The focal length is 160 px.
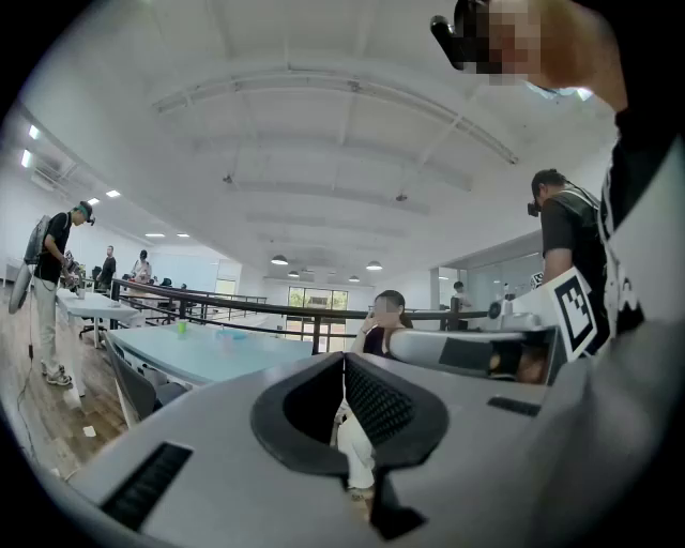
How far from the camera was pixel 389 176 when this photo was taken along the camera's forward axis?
3.162 meters

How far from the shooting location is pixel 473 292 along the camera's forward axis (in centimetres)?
486.5

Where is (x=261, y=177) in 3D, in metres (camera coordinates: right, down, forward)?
(-1.945, -2.367, 3.289)

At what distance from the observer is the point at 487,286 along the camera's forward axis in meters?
4.375

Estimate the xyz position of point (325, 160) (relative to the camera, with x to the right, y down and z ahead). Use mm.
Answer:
(-353, -2350, 2865)

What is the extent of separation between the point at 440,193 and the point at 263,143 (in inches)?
157.20

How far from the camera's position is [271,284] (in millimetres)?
7118

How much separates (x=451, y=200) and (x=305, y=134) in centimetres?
372.0

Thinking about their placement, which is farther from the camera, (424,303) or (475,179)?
(424,303)

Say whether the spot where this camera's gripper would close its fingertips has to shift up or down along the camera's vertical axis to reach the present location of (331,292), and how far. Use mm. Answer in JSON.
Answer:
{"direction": "down", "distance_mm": 675}

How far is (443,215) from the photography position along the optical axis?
389.8cm

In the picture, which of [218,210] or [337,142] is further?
[218,210]

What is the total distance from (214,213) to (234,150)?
6.333 feet

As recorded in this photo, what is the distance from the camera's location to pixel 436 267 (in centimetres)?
444.3

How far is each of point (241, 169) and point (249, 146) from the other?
3.124ft

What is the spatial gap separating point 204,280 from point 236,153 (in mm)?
4654

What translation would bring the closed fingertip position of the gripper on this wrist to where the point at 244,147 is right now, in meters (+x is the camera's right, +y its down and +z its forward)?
(-1.792, -2.390, 2.100)

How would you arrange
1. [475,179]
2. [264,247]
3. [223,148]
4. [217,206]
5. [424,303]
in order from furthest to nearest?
[264,247], [424,303], [217,206], [475,179], [223,148]

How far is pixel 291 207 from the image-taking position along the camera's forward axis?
457.2cm

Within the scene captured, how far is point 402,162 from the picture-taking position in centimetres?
261.8

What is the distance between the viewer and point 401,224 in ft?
16.868

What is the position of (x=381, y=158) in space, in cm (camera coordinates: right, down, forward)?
(70.1, -216.4, 257.6)

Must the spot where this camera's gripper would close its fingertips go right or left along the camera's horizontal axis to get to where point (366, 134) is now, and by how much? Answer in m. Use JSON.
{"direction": "right", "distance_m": 0.377}

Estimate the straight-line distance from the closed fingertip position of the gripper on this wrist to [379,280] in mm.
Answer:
7589

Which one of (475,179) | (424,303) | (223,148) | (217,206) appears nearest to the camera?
(223,148)

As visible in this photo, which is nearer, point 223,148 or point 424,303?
point 223,148

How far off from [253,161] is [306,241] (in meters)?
3.903
